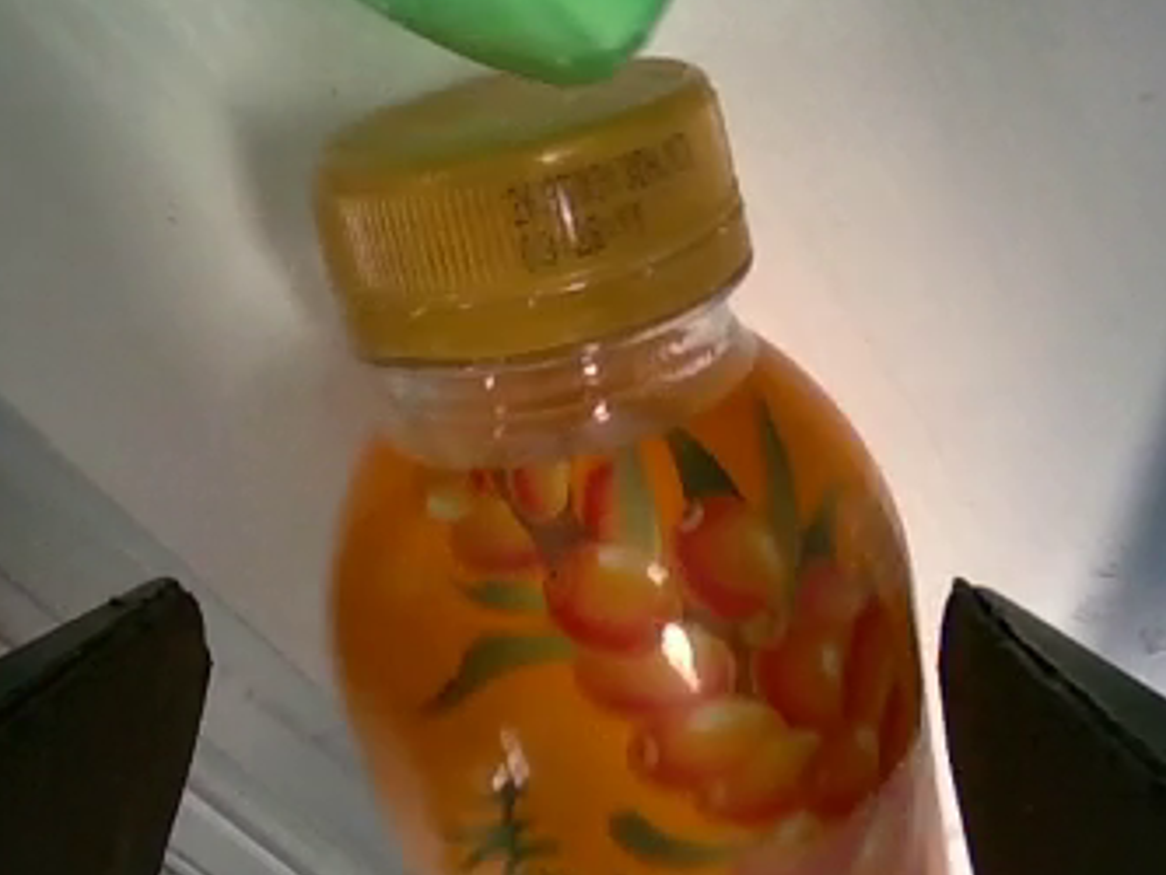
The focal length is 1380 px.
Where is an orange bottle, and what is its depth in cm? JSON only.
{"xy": [646, 792], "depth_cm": 12.6}
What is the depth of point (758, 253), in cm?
16.4
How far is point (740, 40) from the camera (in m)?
0.15
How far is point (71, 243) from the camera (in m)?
0.14
